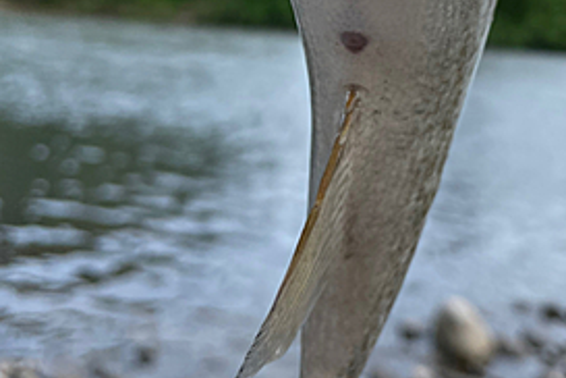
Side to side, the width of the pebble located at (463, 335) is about 0.1 meters.
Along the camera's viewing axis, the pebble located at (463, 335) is 2.4 meters out.
